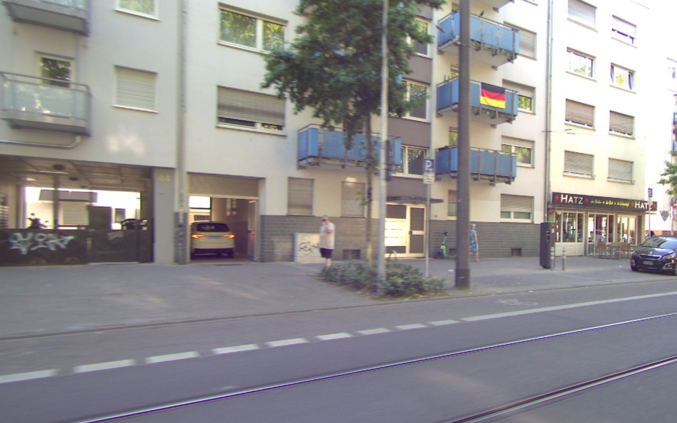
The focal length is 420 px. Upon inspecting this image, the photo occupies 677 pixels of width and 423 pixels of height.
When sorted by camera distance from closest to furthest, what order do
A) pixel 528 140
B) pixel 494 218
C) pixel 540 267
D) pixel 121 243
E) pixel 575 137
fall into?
1. pixel 121 243
2. pixel 540 267
3. pixel 494 218
4. pixel 528 140
5. pixel 575 137

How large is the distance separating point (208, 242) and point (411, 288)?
30.4ft

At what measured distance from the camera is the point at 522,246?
69.8ft

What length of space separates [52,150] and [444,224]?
14.6 m

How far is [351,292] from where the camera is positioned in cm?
941

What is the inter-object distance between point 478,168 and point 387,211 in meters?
4.43

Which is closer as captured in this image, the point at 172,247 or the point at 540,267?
the point at 172,247

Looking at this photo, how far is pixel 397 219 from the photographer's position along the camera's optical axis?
1810 cm

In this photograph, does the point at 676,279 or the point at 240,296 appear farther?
the point at 676,279

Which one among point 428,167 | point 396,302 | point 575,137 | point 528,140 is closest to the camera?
point 396,302

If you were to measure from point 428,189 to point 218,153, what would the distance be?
356 inches

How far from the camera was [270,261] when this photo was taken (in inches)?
579

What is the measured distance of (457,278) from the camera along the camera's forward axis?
35.3ft

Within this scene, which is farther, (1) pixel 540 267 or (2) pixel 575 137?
(2) pixel 575 137

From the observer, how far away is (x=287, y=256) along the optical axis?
51.3ft

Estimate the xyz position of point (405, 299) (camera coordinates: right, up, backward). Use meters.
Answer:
(1.43, -1.81, -8.86)

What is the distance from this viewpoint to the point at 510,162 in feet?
62.5

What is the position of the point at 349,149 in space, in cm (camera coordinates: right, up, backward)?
(42, 216, -1538)

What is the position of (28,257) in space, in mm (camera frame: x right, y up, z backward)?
(-8810, -1270, -12612)

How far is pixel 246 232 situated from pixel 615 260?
55.2ft

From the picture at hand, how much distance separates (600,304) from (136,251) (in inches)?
510

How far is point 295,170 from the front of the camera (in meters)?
15.9

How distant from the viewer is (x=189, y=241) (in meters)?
16.2
